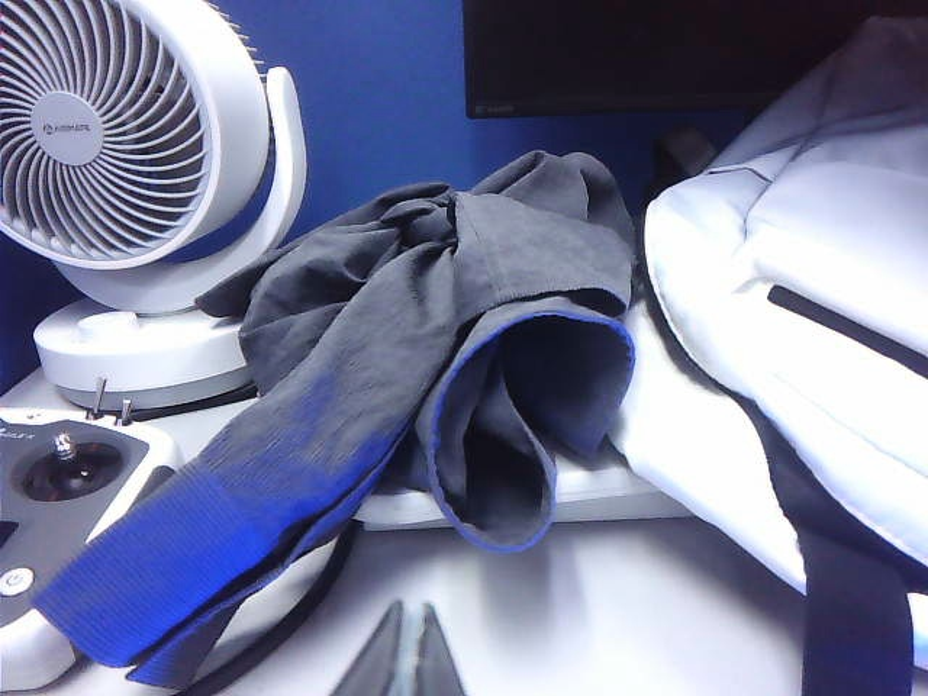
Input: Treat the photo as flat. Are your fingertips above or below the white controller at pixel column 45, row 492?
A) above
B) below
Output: B
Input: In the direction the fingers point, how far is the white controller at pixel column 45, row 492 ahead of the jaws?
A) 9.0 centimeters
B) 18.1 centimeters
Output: B
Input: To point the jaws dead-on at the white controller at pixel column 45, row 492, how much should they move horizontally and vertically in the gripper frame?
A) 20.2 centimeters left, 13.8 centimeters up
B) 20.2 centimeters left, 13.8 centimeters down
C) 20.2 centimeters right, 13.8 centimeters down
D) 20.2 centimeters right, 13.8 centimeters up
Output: B
